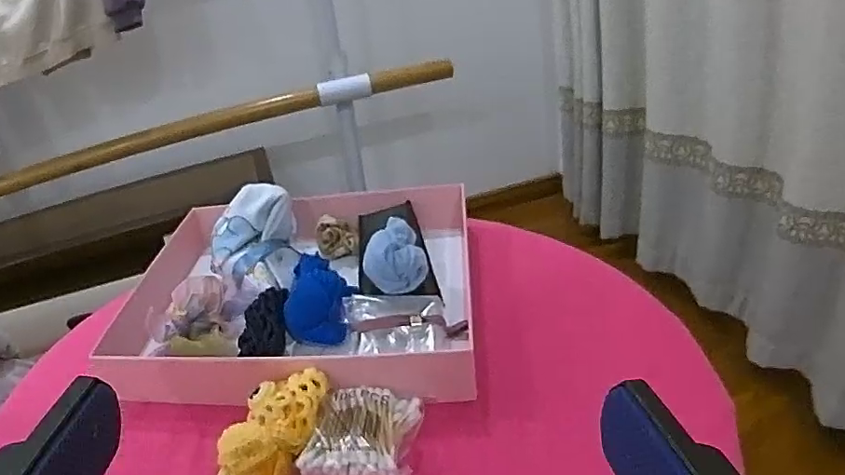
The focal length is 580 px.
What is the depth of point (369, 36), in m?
1.70
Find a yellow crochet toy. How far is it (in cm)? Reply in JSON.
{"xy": [257, 450], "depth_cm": 32.1}
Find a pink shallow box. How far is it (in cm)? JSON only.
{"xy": [438, 374], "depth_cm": 36.5}
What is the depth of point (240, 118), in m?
1.38
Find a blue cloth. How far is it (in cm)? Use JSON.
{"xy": [397, 264], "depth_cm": 44.4}
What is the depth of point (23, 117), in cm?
153.1
